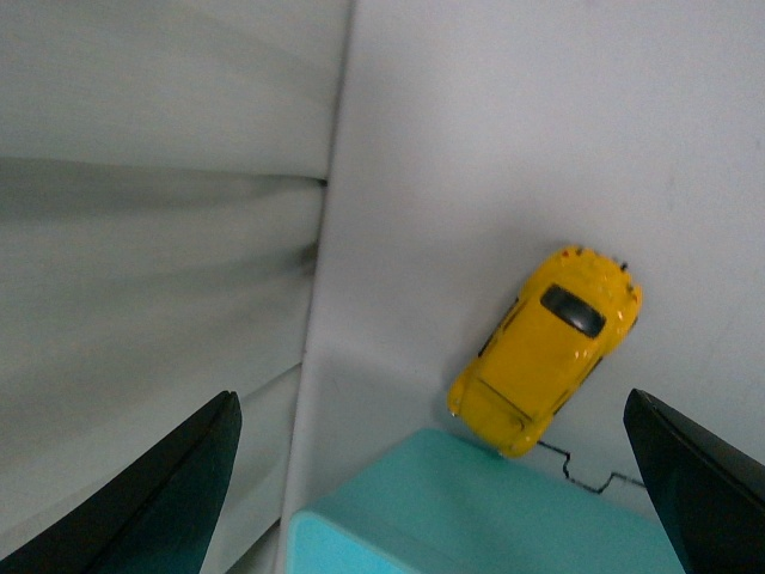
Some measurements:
Measured against the claw, the toy lies right.
